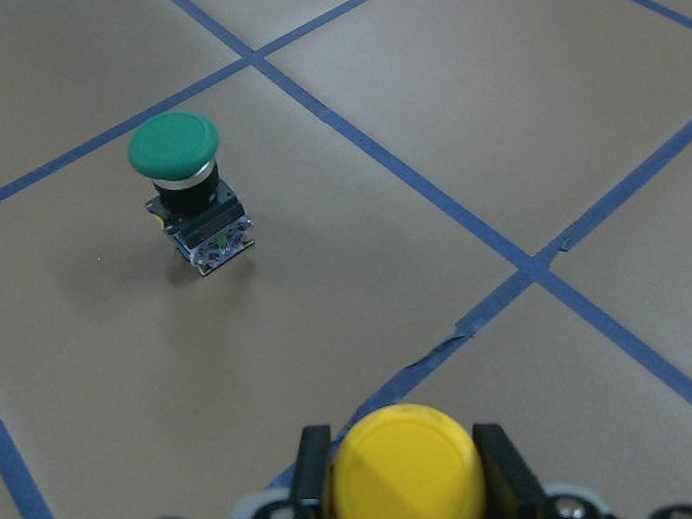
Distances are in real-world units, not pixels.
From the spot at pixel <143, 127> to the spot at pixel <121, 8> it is 251 mm.
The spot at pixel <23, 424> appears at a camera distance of 266 mm.
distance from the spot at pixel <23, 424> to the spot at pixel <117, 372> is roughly 45 mm
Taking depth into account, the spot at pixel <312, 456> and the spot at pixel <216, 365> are 148 mm apart.
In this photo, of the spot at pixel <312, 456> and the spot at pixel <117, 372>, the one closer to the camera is the spot at pixel <312, 456>.
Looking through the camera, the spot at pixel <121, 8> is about 450 mm away.
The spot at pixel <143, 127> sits 256 mm from the camera.
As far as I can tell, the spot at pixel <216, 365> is 275 mm from the camera.
